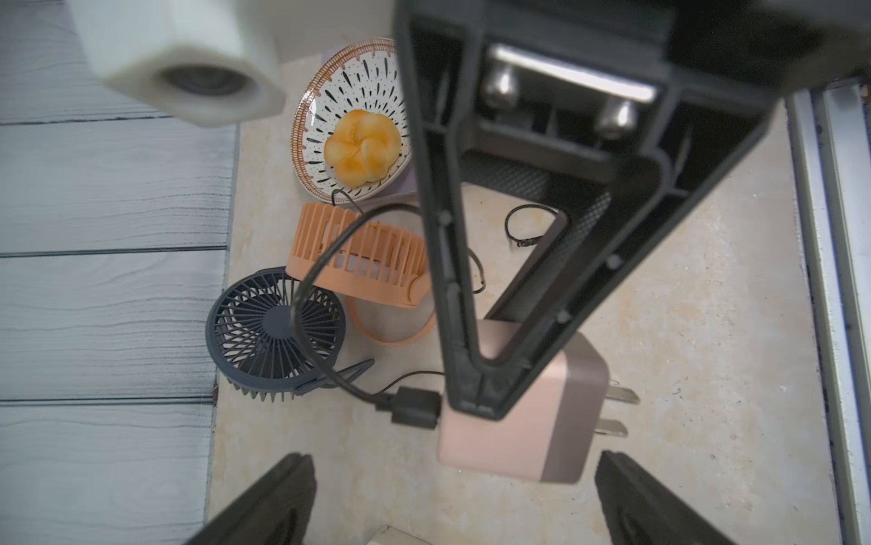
the orange fan lateral offset (inches; positive means left): +2.2
